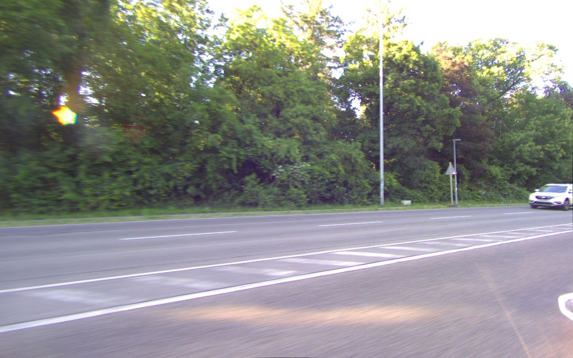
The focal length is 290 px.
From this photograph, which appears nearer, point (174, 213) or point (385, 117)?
point (174, 213)

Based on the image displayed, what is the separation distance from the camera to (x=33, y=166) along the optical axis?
41.4 feet

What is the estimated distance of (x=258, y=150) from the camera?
56.4ft

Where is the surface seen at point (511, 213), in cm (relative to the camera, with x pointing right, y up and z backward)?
(1096, -153, -1443)

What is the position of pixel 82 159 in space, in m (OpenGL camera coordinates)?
(-9.81, 1.00, -13.98)

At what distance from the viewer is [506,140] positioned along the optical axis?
31373 mm

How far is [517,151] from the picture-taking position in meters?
30.9

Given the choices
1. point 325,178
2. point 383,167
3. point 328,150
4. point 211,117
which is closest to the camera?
point 211,117

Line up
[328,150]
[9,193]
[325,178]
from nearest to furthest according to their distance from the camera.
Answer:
[9,193], [325,178], [328,150]

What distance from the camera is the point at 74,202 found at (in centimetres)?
1342

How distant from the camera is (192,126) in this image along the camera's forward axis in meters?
16.2

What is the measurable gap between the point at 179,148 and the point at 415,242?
45.0 feet

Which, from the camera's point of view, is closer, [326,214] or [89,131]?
[326,214]

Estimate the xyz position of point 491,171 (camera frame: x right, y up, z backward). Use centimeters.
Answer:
(2002, 93, -2895)

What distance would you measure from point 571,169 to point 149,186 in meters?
40.3

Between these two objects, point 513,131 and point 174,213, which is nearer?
point 174,213

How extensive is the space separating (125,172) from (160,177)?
1.63 m

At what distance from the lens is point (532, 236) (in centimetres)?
824

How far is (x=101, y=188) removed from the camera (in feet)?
46.1

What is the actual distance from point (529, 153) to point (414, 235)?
107 ft

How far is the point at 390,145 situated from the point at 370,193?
4589 millimetres

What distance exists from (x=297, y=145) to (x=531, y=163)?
2860 centimetres

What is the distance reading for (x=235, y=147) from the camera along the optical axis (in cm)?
1662
